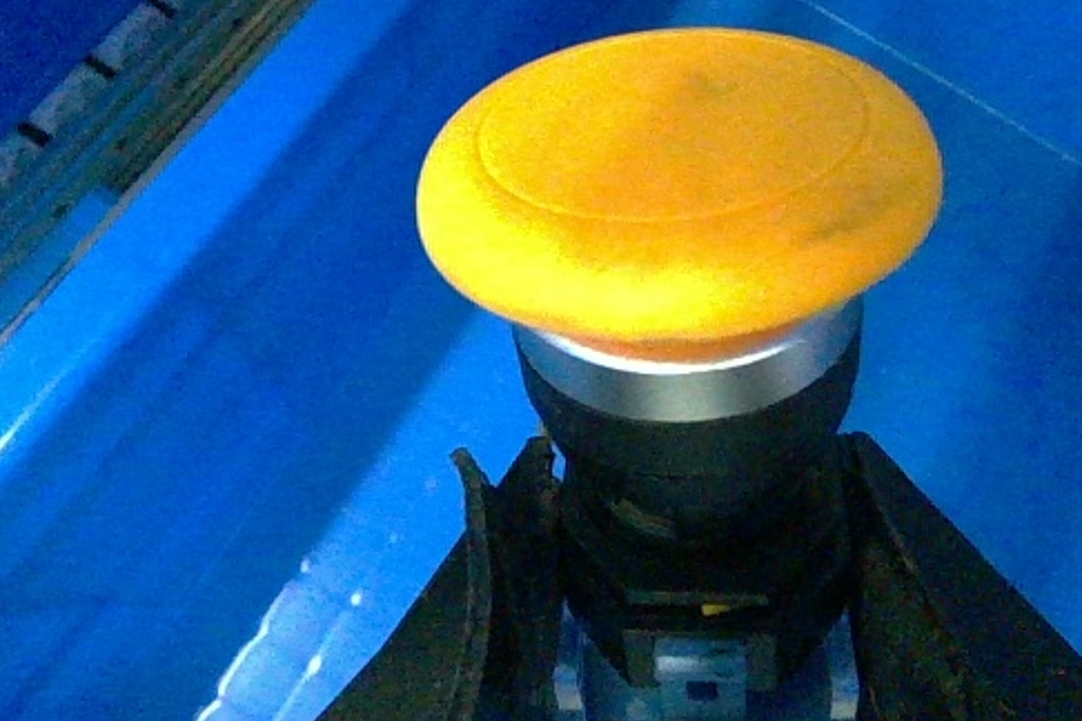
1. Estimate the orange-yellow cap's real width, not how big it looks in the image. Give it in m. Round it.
0.04 metres
